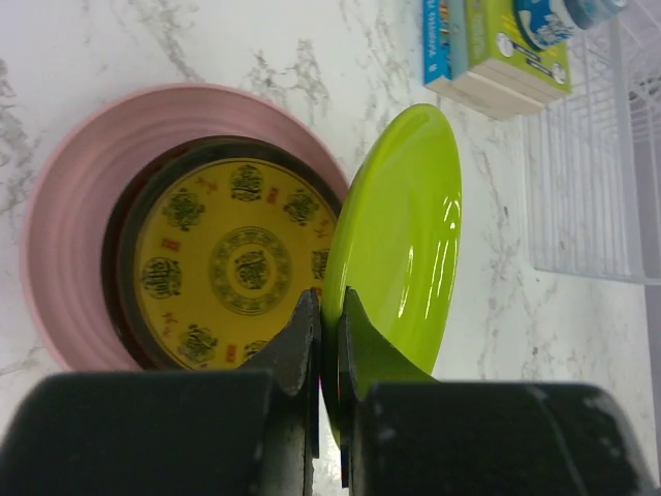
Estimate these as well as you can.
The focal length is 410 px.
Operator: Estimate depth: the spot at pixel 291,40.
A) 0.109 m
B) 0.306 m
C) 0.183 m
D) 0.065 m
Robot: B) 0.306 m
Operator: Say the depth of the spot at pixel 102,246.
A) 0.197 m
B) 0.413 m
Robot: A) 0.197 m
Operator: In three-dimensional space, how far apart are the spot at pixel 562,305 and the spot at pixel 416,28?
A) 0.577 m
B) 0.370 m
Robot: B) 0.370 m
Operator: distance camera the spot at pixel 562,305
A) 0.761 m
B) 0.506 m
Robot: B) 0.506 m
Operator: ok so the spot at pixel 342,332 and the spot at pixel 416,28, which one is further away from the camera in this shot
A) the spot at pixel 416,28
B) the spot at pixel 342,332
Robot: A) the spot at pixel 416,28
